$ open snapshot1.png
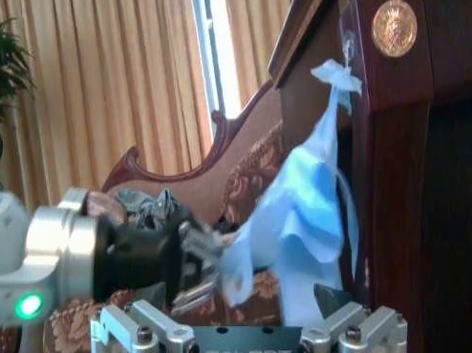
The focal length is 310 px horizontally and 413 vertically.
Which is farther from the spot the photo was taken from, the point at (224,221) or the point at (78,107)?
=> the point at (78,107)
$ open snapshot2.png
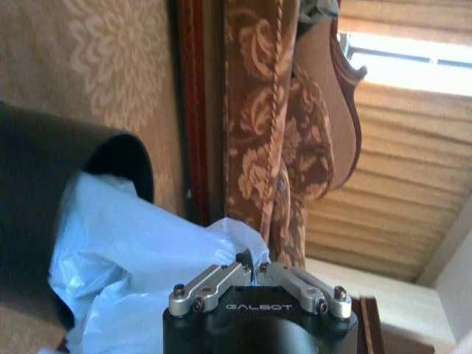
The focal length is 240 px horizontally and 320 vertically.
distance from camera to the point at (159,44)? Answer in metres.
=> 0.86 m
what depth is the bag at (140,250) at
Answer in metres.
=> 0.23 m
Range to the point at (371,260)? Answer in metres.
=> 3.28 m
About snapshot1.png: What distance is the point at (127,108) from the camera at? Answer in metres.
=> 2.67 m
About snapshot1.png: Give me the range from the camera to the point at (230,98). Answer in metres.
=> 2.74 m
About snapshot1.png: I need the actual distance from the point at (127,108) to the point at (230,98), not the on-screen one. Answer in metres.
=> 0.89 m
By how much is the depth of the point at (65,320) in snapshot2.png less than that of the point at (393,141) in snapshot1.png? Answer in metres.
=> 0.05 m
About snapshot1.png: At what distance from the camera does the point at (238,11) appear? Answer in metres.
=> 2.68 m
